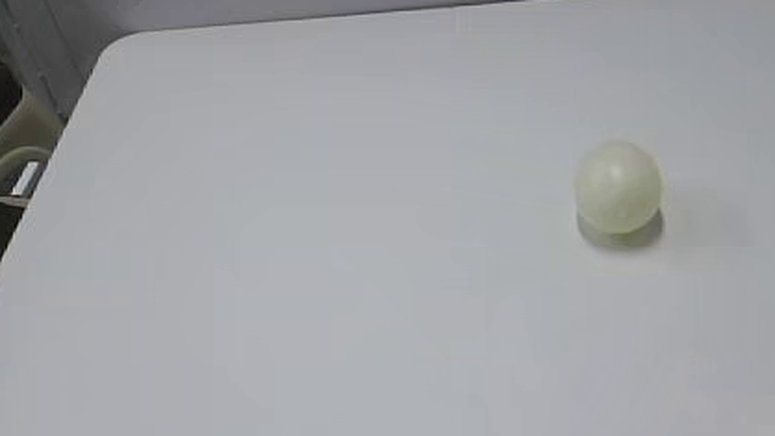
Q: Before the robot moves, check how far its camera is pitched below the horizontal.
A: 41°
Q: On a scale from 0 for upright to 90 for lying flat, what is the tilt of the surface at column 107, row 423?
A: 90°
